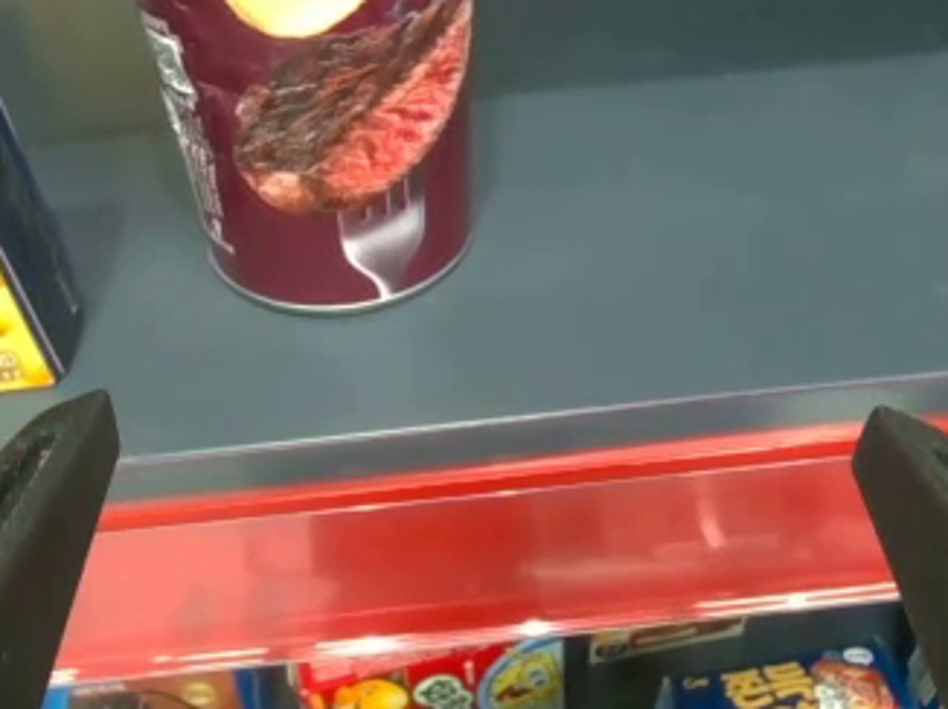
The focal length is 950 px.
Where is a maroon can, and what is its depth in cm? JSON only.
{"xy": [309, 42], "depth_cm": 17.0}
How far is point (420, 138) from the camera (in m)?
0.19
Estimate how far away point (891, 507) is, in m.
0.12
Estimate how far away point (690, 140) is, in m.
0.25
